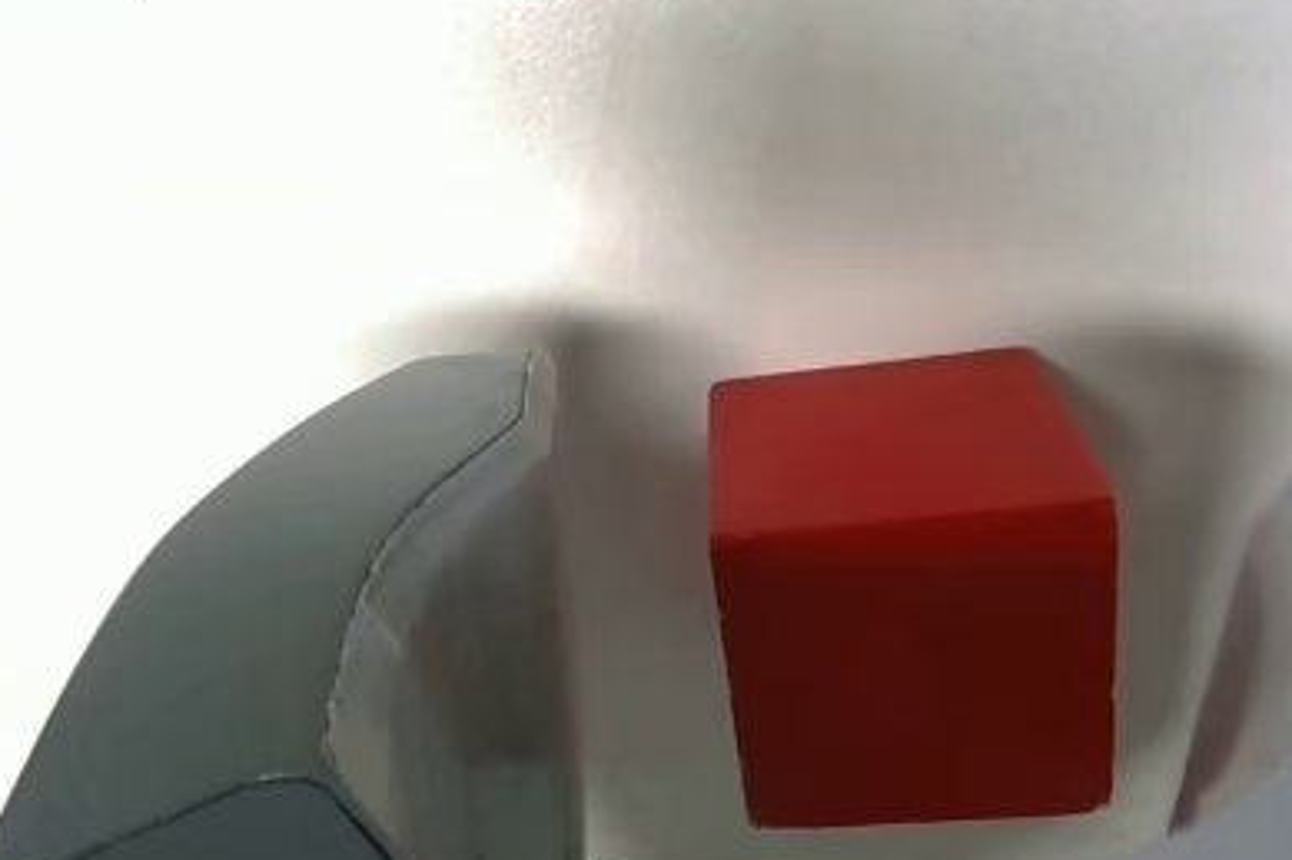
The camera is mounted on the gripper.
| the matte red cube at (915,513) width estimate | 37 mm |
